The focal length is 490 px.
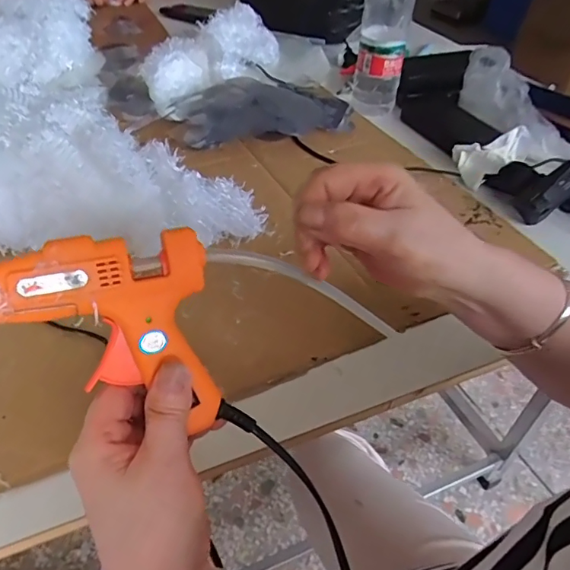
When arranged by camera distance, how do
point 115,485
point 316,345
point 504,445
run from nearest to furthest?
point 115,485 < point 316,345 < point 504,445

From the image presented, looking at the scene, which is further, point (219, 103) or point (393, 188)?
point (219, 103)

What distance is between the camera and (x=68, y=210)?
45.4cm

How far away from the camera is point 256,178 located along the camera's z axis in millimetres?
631

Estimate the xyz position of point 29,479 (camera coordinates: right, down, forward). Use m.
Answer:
(-0.173, 0.132, 0.326)

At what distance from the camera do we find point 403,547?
50.8cm

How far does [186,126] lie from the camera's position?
2.153 ft

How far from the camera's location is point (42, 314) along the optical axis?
0.234 m

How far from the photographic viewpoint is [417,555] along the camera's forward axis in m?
0.503

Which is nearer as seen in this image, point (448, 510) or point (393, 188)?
point (393, 188)

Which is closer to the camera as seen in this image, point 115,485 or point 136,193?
point 115,485

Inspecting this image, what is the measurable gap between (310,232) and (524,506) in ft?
3.719

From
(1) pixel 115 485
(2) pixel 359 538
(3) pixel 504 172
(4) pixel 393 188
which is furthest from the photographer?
(3) pixel 504 172

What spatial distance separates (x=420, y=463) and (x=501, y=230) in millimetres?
803

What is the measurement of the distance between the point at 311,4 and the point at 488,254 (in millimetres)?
779

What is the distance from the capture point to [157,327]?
0.256m

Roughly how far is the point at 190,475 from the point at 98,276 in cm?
10.8

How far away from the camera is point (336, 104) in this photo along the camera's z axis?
761 mm

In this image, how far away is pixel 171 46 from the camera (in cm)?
76.9

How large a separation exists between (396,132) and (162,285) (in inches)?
21.76

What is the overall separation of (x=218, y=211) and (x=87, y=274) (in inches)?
11.07

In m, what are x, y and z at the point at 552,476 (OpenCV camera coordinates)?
(0.621, 0.446, 1.190)

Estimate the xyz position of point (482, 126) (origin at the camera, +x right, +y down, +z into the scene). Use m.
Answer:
(0.265, -0.213, 0.682)
